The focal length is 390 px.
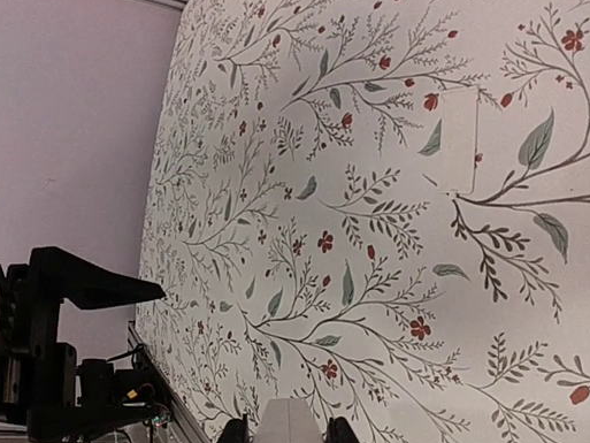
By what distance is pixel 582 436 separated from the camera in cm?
12.9

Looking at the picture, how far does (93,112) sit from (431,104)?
2.338ft

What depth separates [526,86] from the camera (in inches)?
6.87

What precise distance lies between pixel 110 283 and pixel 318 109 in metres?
0.212

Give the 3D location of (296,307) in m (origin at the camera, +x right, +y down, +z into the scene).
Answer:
(0.001, 0.071, 0.317)

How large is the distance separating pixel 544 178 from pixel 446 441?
15.1cm

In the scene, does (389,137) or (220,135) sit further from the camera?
(220,135)

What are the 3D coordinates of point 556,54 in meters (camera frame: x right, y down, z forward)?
(0.135, -0.086, 0.159)

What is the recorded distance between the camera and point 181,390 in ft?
1.698

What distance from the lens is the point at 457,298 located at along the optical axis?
0.659 feet

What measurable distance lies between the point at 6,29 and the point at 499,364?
92.7 centimetres

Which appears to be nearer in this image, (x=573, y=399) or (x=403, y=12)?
(x=573, y=399)

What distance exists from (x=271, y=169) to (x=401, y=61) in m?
0.166

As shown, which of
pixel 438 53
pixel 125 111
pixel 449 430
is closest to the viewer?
pixel 449 430

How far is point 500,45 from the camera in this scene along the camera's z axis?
0.187m

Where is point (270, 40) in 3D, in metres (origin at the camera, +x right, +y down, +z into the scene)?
(-0.025, -0.198, 0.401)

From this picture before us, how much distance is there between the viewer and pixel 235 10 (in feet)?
1.628

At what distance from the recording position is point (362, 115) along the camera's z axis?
276 millimetres

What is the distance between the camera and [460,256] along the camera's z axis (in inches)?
7.96

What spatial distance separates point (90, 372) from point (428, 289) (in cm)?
55.9

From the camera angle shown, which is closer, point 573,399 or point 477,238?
point 573,399

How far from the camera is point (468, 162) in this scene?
0.203 metres

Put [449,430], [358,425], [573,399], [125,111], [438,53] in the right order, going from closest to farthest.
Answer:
1. [573,399]
2. [449,430]
3. [438,53]
4. [358,425]
5. [125,111]
